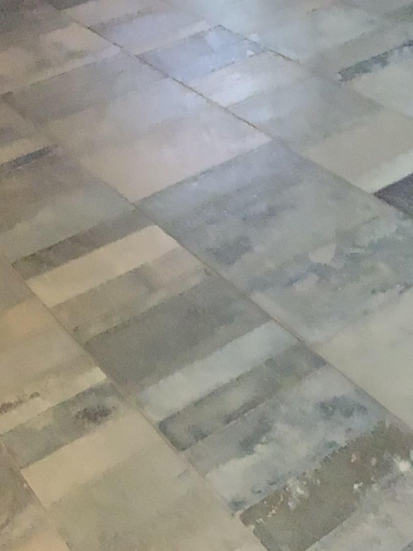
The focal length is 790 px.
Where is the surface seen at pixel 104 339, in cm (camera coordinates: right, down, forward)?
(-26, 16, 201)

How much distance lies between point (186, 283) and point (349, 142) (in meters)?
0.91

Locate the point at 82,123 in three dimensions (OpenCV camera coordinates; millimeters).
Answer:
(-453, -554, 2855)

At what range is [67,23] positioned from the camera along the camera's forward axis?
3.58 meters

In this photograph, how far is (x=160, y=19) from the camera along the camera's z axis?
3.58m

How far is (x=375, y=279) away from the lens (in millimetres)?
2173

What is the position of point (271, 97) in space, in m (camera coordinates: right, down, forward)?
(0.24, -0.67, 2.98)

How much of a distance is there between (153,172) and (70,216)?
0.34 meters

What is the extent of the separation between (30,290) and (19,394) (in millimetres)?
378

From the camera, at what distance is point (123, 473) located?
1697 millimetres

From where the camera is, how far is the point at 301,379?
190 cm

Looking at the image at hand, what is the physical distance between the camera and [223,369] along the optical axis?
1.93m

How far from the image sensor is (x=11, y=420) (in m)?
1.81

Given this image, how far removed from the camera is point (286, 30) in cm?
344

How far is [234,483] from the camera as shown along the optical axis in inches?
66.1

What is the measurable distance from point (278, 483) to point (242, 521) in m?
0.12

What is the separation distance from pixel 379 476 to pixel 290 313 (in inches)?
20.7
